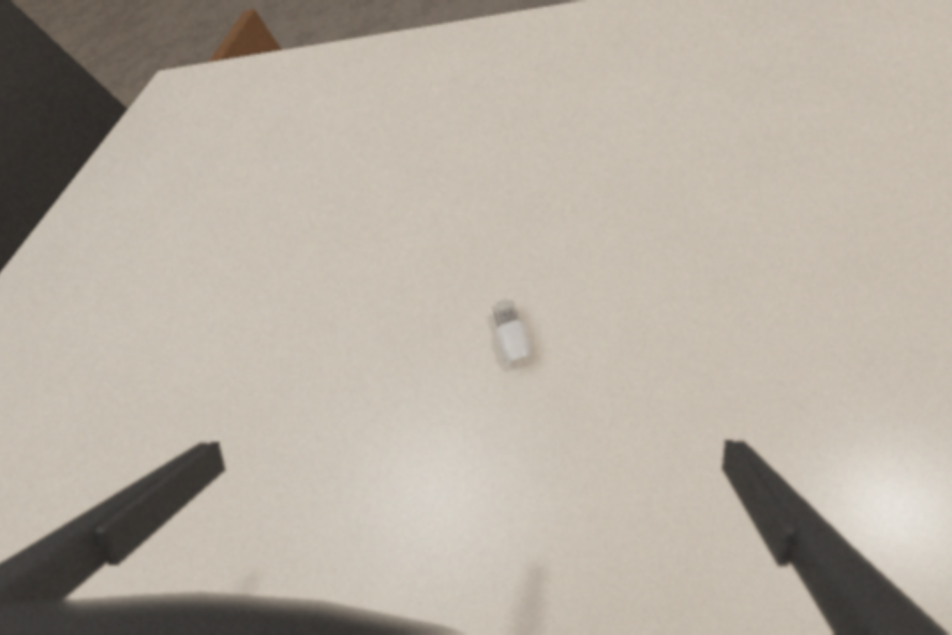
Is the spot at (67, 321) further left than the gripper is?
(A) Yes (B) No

(A) Yes

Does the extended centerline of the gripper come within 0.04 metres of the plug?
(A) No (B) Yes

(B) Yes

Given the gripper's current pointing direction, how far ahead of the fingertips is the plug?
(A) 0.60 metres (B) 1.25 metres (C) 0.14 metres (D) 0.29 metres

(C) 0.14 metres

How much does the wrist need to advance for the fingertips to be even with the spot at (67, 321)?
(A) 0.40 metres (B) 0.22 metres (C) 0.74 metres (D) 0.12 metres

(B) 0.22 metres

